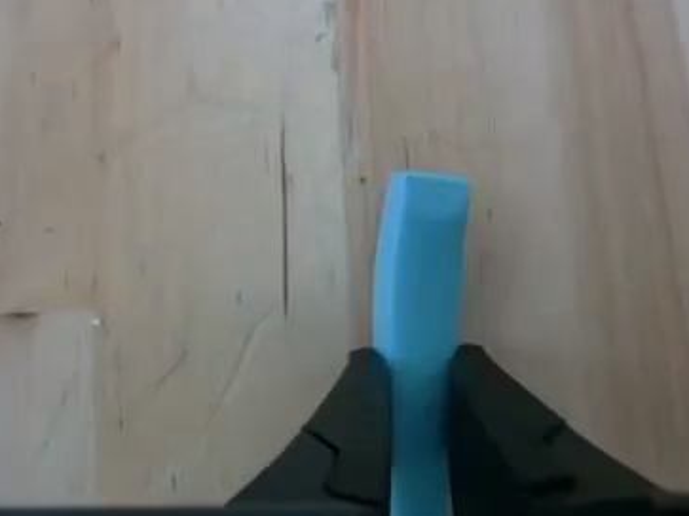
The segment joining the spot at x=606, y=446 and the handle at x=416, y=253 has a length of 1.9 in.
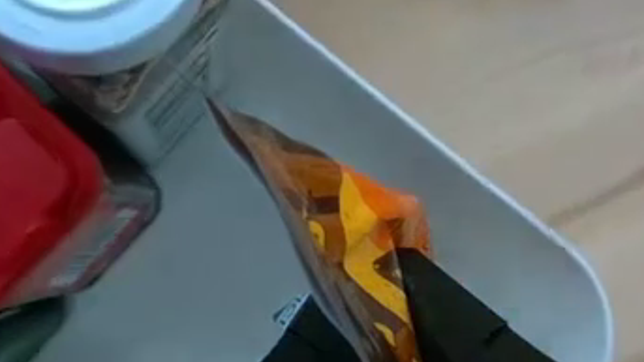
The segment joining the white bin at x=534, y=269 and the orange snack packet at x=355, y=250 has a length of 3.2 in.
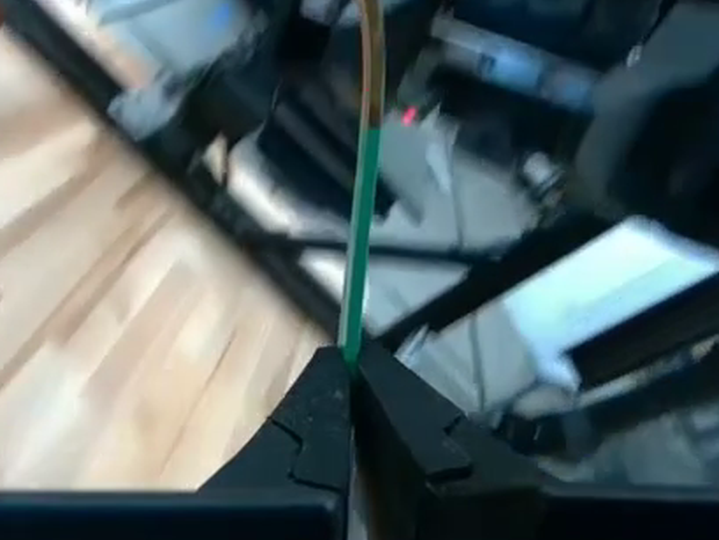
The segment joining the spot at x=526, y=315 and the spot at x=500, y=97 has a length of 182.8 in.
